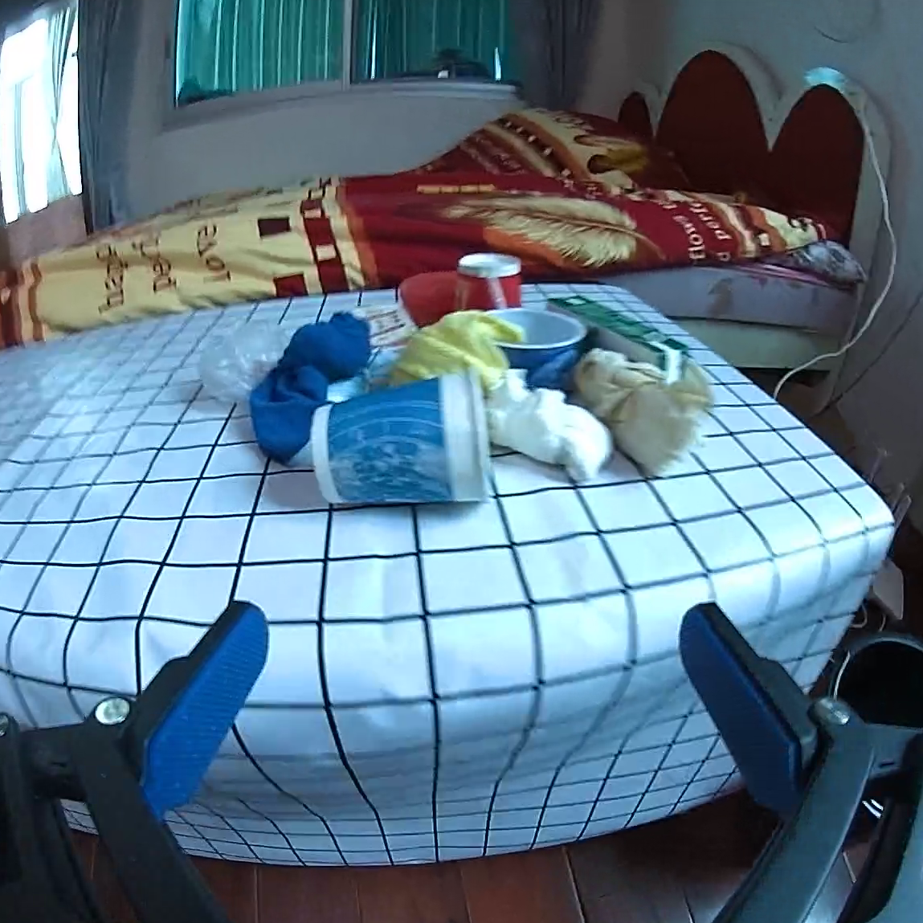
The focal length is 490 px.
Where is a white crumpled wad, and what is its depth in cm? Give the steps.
Location: (554, 431)
Edge pixels: (531, 458), (564, 395)
Size in pixels = √((564 − 531)² + (458 − 395)²) = 71 px
True size ≈ 4.3 cm
Depth = focal length × true size ÷ size in pixels = 490 × 4.3 ÷ 71 = 29.7 cm
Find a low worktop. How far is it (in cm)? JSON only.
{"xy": [80, 496], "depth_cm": 25.5}
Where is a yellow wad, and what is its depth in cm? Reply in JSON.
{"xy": [459, 342], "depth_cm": 28.2}
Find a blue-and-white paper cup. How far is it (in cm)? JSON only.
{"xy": [398, 435], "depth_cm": 22.5}
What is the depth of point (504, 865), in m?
0.410
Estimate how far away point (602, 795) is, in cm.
32.7
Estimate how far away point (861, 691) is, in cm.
40.3
